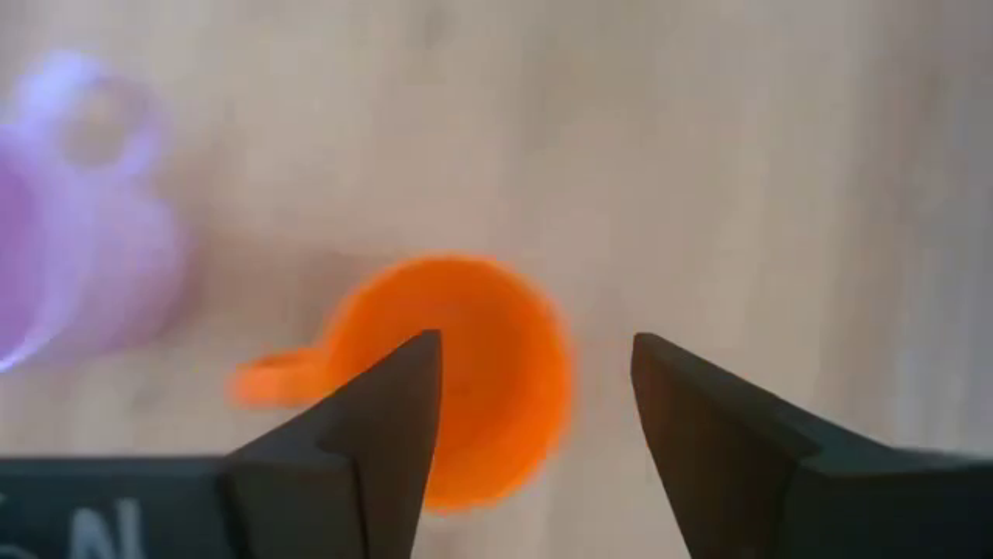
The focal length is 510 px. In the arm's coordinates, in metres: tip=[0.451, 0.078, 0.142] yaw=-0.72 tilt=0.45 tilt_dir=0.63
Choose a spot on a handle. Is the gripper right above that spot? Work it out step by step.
Handle: at (70, 75)
Spot straight below the gripper: (512, 350)
Error right in the image: about -0.190 m
Error up in the image: about 0.118 m
Image right, in the arm's axes = (cos(yaw), sin(yaw)) = (cos(-0.72), sin(-0.72)) = (0.752, -0.659)
Image up, in the arm's axes = (-sin(yaw), cos(yaw)) = (0.659, 0.752)
Move = error right * image right + error up * image up = -0.190 * (0.752, -0.659) + 0.118 * (0.659, 0.752) = (-0.065, 0.214) m
New position = tip + move = (0.451, 0.078) + (-0.065, 0.214) = (0.386, 0.292) m
Length of the move = sqrt((-0.065)^2 + 0.214^2) = 0.224 m
Lined up (within 0.02 m)? 0.224 >= 0.02, so no
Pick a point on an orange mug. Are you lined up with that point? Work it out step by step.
Orange mug: at (456, 295)
Spot straight below the gripper: (512, 350)
Error right in the image: about -0.018 m
Error up in the image: about 0.017 m
Image right, in the arm's axes = (cos(yaw), sin(yaw)) = (cos(-0.72), sin(-0.72)) = (0.752, -0.659)
Image up, in the arm's axes = (-sin(yaw), cos(yaw)) = (0.659, 0.752)
Move = error right * image right + error up * image up = -0.018 * (0.752, -0.659) + 0.017 * (0.659, 0.752) = (-0.002, 0.025) m
New position = tip + move = (0.451, 0.078) + (-0.002, 0.025) = (0.449, 0.103) m
Length of the move = sqrt((-0.002)^2 + 0.025^2) = 0.025 m
Lined up (within 0.02 m)? 0.025 >= 0.02, so no
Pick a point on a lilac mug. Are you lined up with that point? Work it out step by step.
Lilac mug: at (90, 239)
Spot straight below the gripper: (512, 350)
Error right in the image: about -0.144 m
Error up in the image: about 0.037 m
Image right, in the arm's axes = (cos(yaw), sin(yaw)) = (cos(-0.72), sin(-0.72)) = (0.752, -0.659)
Image up, in the arm's axes = (-sin(yaw), cos(yaw)) = (0.659, 0.752)
Move = error right * image right + error up * image up = -0.144 * (0.752, -0.659) + 0.037 * (0.659, 0.752) = (-0.084, 0.123) m
New position = tip + move = (0.451, 0.078) + (-0.084, 0.123) = (0.367, 0.201) m
Length of the move = sqrt((-0.084)^2 + 0.123^2) = 0.149 m
Lined up (within 0.02 m)? 0.149 >= 0.02, so no
